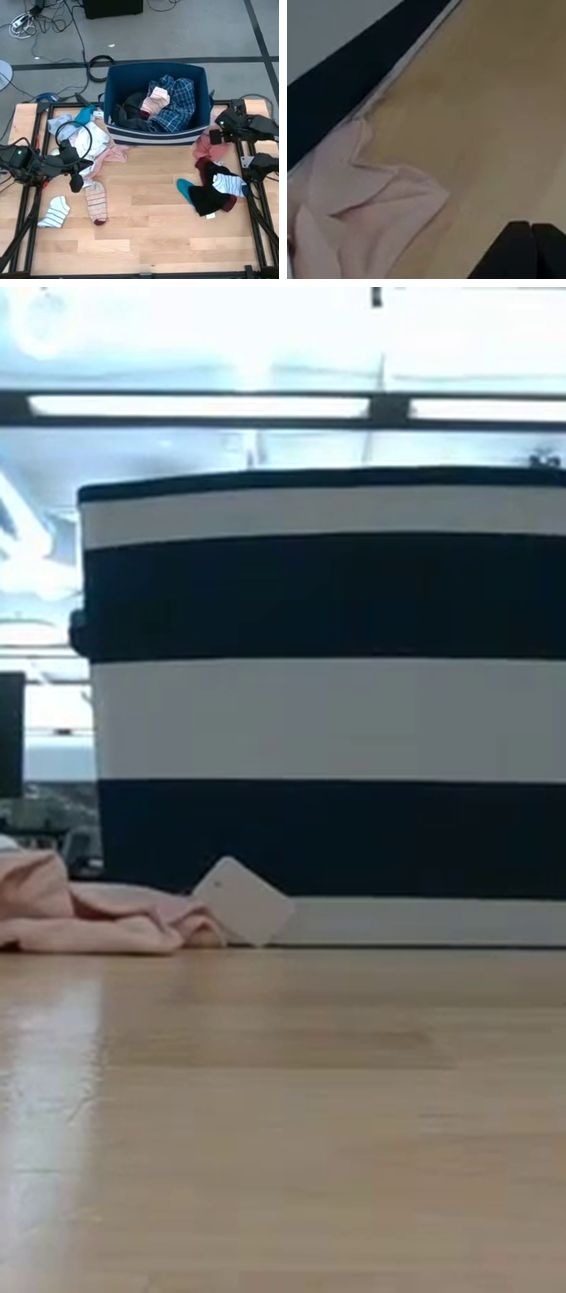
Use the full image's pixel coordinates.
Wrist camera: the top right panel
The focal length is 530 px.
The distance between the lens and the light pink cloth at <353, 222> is 0.293 m.
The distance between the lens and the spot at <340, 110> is 0.322 m.
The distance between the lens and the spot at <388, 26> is 0.329 m.
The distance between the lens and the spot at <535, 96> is 0.379 m.
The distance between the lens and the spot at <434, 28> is 0.417 m.
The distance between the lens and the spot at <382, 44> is 0.331 m.
